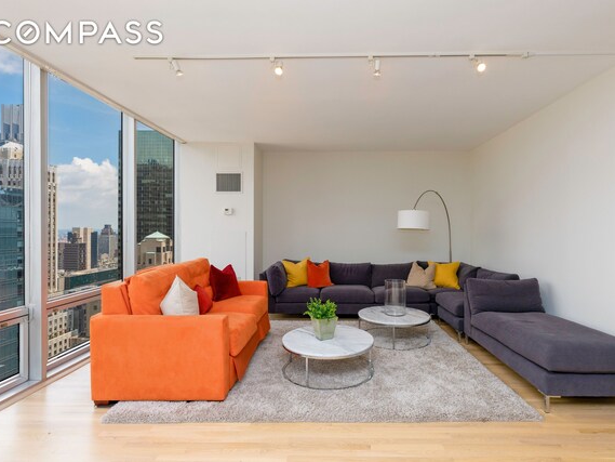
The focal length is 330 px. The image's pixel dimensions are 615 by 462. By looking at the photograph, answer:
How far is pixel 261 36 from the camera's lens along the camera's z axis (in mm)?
2438

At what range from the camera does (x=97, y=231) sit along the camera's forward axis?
387 centimetres

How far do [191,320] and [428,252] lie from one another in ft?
14.5

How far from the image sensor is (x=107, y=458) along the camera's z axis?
1.98m

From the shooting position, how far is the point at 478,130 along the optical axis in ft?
15.1

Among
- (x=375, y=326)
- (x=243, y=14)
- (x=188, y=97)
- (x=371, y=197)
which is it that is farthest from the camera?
(x=371, y=197)

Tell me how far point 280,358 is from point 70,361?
2072 millimetres

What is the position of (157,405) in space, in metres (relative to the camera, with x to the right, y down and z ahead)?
(-1.11, 1.28, 2.50)

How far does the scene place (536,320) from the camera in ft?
10.1

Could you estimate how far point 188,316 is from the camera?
102 inches

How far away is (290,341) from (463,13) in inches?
109

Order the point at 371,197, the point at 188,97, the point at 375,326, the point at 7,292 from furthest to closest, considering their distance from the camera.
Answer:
the point at 371,197, the point at 375,326, the point at 188,97, the point at 7,292

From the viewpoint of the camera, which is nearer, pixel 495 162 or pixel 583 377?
pixel 583 377

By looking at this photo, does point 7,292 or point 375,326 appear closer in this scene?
point 7,292

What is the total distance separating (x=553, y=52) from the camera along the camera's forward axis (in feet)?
8.52

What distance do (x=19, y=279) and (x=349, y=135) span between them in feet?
13.3

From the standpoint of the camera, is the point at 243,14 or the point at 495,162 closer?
the point at 243,14

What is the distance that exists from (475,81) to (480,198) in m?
2.81

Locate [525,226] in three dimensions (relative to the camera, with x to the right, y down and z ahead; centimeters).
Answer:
(273, -5, 413)

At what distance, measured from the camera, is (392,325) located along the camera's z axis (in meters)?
3.48

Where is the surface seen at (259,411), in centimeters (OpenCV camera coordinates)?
(-34, 129, 239)

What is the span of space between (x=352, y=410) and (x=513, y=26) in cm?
291

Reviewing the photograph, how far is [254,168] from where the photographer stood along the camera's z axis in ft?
17.5
